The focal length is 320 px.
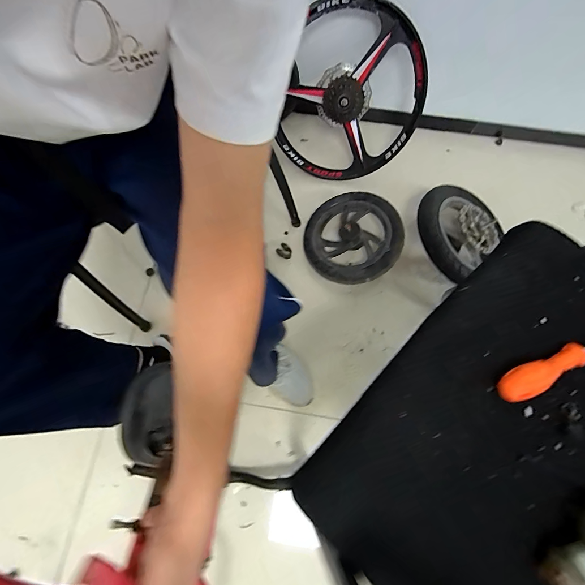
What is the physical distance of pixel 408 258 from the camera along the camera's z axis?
1.005m

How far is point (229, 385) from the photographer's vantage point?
0.838 feet

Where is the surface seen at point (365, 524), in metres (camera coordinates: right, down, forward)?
(0.072, 0.229, 0.312)

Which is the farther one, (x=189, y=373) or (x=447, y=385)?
(x=447, y=385)

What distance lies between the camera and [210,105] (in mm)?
196

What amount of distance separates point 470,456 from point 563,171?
110.3cm

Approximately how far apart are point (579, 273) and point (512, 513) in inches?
11.45

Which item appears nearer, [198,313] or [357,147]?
[198,313]

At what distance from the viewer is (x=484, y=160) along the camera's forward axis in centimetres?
96.7

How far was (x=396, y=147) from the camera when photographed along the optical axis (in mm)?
884

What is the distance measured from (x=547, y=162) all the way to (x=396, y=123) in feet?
1.896

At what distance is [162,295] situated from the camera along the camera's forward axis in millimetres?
878

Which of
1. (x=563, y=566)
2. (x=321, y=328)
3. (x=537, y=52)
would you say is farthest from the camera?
(x=321, y=328)

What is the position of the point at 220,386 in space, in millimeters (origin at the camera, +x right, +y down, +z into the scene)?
(-58, 76, 255)

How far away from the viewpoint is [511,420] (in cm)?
35.1

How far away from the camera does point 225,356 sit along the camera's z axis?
0.256 m

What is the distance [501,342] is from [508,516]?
7.02 inches

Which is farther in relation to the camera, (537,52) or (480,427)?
(537,52)

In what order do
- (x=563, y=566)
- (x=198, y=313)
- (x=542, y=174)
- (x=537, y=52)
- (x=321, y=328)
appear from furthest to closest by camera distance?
(x=542, y=174), (x=321, y=328), (x=537, y=52), (x=563, y=566), (x=198, y=313)

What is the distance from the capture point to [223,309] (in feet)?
0.839

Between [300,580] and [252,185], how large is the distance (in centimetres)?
82.5

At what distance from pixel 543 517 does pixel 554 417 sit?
10.2 cm

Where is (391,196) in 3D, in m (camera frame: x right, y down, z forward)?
(0.323, -0.312, 1.031)
